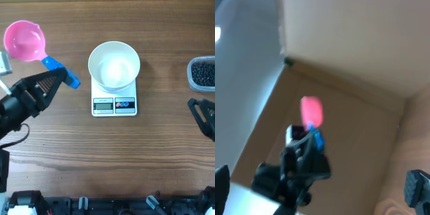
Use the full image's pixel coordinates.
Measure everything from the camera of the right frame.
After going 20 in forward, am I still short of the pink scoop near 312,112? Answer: No.
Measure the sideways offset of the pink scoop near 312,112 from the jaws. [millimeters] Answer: left: 19
